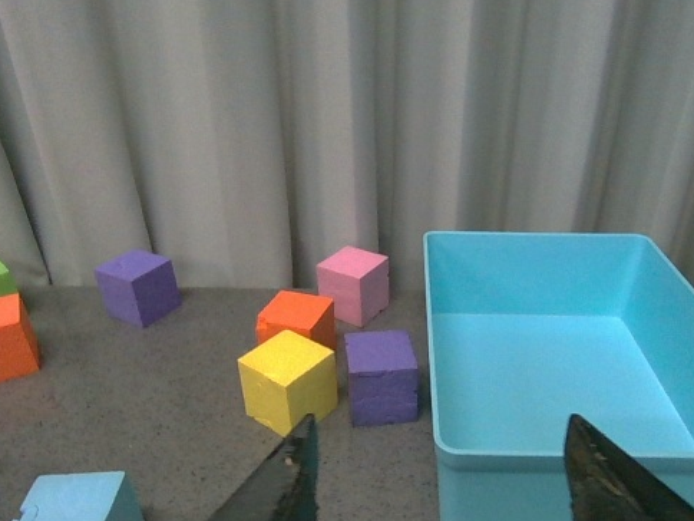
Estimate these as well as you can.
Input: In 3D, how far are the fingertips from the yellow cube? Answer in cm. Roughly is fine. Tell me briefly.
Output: From the end effector fingertips to the yellow cube it is 37 centimeters.
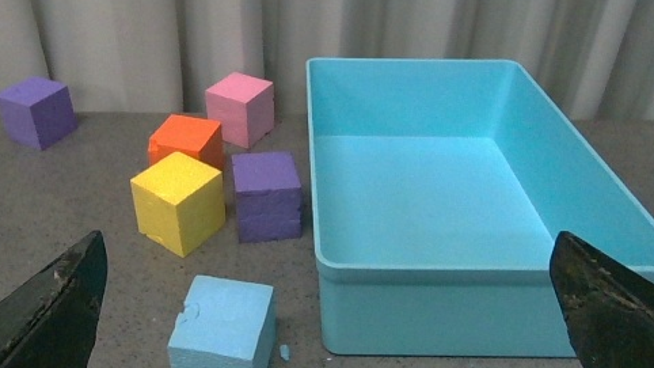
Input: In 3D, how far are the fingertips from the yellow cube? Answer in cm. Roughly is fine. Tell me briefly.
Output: From the end effector fingertips to the yellow cube it is 38 centimeters.
